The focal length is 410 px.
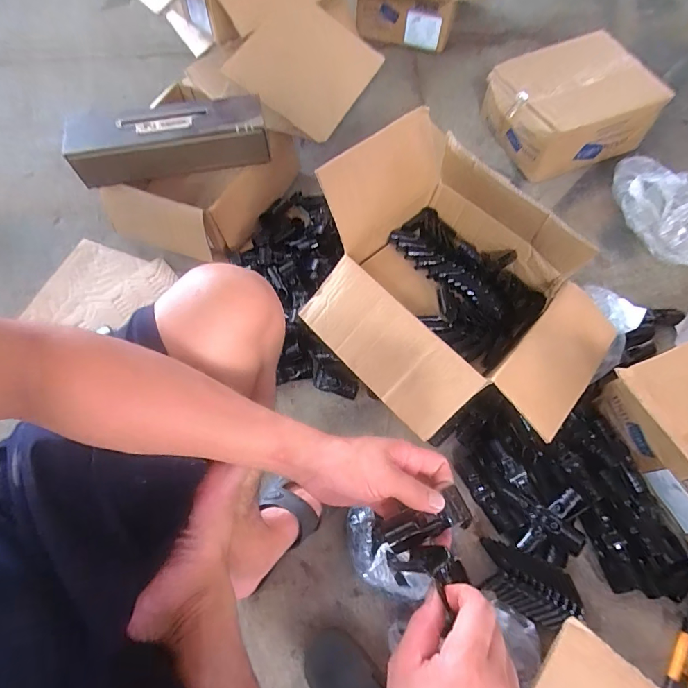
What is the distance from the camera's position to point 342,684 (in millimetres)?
595

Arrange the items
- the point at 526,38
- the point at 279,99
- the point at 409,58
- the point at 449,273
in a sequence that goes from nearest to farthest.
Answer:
the point at 449,273, the point at 279,99, the point at 409,58, the point at 526,38

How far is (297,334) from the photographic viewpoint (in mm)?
787

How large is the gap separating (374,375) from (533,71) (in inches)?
36.40

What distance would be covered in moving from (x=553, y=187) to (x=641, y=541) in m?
0.80

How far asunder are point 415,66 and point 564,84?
16.41 inches

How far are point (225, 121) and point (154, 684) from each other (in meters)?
0.88

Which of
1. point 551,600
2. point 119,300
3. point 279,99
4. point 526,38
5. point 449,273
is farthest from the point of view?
point 526,38

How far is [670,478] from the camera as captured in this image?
25.16 inches

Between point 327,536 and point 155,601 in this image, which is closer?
point 155,601

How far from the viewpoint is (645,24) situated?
142.4cm

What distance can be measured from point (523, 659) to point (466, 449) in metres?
0.31

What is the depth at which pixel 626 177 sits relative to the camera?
964 mm

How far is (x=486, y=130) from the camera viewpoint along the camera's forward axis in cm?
111.0

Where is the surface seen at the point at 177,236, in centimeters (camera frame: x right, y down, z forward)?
(-36.5, -23.5, 90.0)

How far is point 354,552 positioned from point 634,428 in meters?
0.50

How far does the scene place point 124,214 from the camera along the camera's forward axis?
0.93 metres

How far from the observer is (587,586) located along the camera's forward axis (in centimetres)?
67.2

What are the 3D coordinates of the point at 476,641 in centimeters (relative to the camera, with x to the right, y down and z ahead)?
(8.9, 19.9, 27.3)

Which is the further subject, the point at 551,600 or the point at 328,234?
the point at 328,234

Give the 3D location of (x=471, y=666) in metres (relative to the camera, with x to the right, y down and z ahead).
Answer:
(0.081, 0.204, 0.260)

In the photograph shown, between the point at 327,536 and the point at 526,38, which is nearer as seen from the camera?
the point at 327,536

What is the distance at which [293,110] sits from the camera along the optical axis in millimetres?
1020
